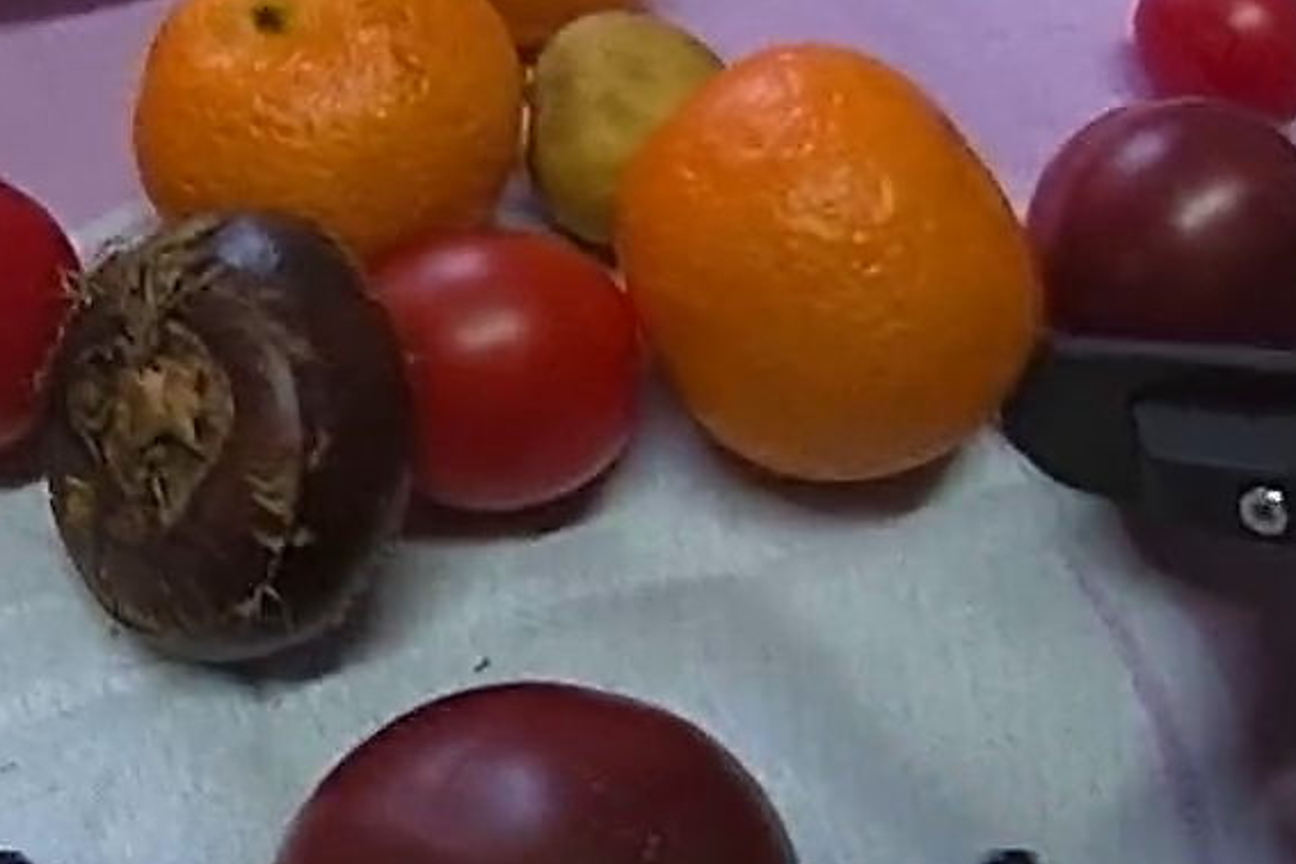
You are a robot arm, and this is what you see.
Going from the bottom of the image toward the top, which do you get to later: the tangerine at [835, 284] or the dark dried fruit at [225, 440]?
The tangerine.
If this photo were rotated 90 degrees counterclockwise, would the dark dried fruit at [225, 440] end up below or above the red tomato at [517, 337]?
Below.
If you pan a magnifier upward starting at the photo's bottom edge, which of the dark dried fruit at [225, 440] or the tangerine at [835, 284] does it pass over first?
The dark dried fruit.
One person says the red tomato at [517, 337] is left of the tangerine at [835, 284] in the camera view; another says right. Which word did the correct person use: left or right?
Left.
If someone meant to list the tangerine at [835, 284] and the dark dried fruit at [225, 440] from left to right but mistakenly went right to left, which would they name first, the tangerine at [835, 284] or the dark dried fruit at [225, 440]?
The tangerine.
